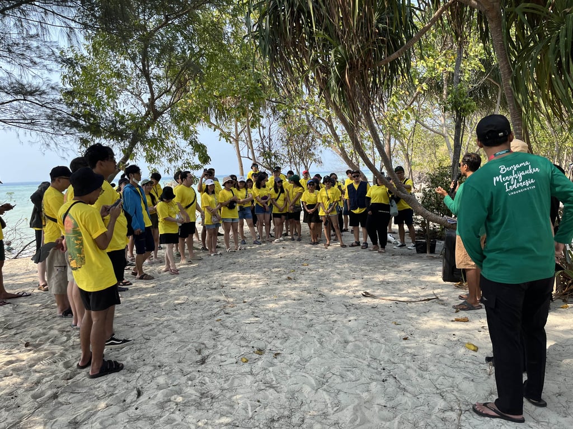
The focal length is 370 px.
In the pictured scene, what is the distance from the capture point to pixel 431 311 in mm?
4152

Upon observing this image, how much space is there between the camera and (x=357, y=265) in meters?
6.53

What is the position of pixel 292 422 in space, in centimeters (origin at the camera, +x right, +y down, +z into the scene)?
(4, 136, 239)

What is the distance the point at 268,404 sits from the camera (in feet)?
8.48

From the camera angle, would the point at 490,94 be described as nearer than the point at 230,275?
No

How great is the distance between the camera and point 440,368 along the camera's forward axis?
2.91 meters

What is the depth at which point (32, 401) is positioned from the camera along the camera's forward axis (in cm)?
270

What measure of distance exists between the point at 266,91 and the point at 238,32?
6.22ft

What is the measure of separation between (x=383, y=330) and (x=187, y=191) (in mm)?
4866

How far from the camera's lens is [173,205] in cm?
666

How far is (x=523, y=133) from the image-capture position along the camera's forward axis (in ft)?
11.3

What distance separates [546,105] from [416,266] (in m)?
3.63

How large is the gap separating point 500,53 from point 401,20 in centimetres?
146

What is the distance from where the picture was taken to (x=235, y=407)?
2.55m

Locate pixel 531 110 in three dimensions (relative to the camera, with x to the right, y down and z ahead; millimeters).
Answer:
(2066, -874, 3084)

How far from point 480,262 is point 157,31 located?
6041 millimetres

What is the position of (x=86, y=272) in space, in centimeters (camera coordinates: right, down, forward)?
(-151, 44, 277)

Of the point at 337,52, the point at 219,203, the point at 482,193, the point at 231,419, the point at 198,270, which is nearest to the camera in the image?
the point at 482,193

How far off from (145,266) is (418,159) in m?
29.0

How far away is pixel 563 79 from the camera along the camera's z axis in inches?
119

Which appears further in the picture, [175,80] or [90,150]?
[175,80]

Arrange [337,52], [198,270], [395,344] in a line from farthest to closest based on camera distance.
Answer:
1. [198,270]
2. [337,52]
3. [395,344]

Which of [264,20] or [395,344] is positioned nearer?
[395,344]
